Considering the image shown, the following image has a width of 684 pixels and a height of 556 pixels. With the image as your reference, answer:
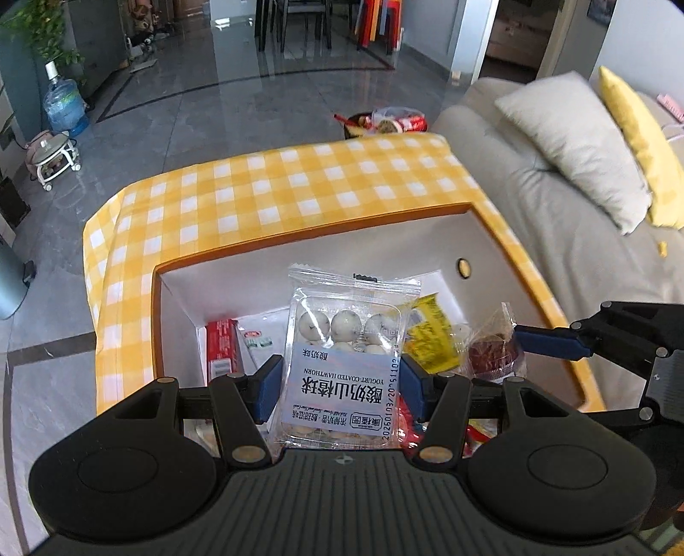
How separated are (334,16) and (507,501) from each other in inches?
178.35

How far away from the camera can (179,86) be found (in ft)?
5.41

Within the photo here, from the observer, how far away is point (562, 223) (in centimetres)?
51.1

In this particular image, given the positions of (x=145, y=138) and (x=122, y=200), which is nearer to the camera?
(x=122, y=200)

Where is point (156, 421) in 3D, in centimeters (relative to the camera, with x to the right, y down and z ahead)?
(-4.7, 3.4, 6.5)

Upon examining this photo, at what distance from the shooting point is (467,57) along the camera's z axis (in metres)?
1.70

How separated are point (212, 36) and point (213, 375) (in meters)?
3.89

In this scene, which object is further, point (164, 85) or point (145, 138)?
point (164, 85)

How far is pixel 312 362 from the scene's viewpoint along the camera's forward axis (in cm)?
14.7

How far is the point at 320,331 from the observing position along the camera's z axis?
0.15 meters

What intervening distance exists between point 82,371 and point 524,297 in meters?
1.00

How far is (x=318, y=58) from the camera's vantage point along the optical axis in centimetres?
195.4

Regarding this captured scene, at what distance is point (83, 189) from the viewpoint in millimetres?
1057

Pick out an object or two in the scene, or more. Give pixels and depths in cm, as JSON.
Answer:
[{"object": "yellow checked tablecloth", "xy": [278, 180], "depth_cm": 46.1}]

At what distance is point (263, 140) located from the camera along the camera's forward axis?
49.41 inches

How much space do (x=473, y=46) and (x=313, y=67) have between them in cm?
114.4

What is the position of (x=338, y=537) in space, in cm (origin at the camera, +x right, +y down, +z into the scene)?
(-0.1, 4.0, 3.9)

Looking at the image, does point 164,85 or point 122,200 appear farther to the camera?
point 164,85
